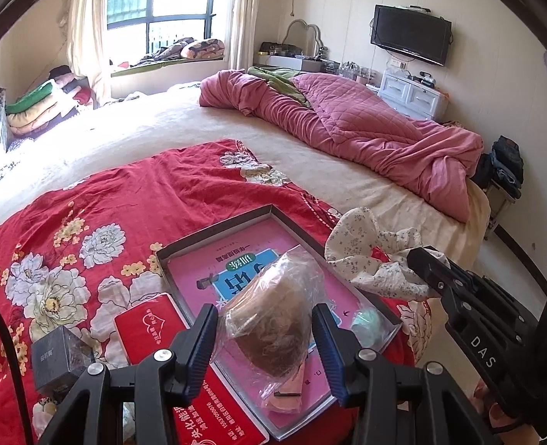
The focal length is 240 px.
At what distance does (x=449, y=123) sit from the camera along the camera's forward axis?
4.808 ft

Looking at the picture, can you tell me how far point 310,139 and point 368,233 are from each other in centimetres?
64.8

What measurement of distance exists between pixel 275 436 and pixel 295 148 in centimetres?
73.4

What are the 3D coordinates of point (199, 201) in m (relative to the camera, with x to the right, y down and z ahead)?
(-0.152, -0.044, 0.471)

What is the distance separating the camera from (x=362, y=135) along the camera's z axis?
2.289ft

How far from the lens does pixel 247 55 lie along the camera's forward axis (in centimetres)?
246.1

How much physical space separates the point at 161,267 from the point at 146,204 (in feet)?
0.72

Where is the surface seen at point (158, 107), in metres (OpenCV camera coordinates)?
(-0.611, -0.643, 1.074)

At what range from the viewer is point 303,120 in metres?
0.78

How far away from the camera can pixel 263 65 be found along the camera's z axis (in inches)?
103.46

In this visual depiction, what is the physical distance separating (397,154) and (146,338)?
0.74 m

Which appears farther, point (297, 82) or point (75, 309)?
point (297, 82)

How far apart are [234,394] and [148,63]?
3.28m

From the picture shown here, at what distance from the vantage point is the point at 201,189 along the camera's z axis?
19.12 inches

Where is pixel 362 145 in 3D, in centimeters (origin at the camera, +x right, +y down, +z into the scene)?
(27.0, -24.2, 66.6)

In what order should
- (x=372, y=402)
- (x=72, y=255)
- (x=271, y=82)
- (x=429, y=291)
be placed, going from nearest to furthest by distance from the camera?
(x=372, y=402), (x=429, y=291), (x=72, y=255), (x=271, y=82)

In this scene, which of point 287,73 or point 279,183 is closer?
point 279,183

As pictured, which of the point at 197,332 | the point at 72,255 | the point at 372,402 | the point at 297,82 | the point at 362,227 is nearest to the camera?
the point at 372,402

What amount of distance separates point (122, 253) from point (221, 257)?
0.18 meters

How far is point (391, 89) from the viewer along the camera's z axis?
1.64 m

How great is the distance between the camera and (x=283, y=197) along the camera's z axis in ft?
1.58

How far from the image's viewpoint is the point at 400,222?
1.645 feet
